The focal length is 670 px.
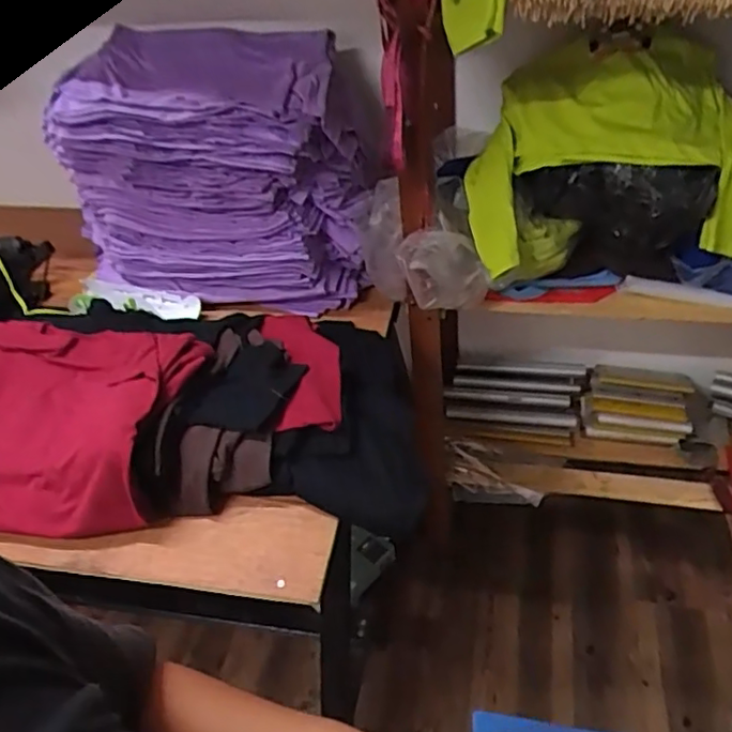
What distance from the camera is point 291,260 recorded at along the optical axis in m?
1.19

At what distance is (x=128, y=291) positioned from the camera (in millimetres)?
1296

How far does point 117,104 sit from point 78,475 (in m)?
0.61

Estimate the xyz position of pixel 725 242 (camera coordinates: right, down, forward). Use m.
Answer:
(0.564, -0.194, 1.059)

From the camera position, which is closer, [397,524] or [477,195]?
[397,524]

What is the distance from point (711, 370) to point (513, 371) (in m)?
0.46

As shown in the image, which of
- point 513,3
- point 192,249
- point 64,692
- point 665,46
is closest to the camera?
point 64,692

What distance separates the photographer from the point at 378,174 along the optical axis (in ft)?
3.75

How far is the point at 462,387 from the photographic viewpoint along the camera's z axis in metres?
1.68

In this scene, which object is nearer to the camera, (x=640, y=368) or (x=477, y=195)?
(x=477, y=195)

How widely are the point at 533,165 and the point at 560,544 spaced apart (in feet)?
3.18

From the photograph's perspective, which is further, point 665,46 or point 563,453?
point 563,453

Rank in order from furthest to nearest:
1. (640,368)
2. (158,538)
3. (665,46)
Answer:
(640,368) → (665,46) → (158,538)

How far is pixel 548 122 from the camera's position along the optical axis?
102.2 centimetres

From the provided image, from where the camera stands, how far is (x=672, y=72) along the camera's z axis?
1.12 metres

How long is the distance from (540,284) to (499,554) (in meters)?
0.76

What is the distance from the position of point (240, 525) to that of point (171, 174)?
23.73 inches

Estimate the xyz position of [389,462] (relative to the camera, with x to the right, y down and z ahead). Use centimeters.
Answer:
(3.1, 13.2, 91.8)

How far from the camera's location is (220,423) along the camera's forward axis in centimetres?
93.2

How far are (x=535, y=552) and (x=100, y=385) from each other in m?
1.12

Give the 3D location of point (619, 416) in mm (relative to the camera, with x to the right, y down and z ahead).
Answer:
(589, 118, 1568)

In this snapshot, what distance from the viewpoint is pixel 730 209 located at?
3.382 feet

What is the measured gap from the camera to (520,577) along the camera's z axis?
1.63 meters
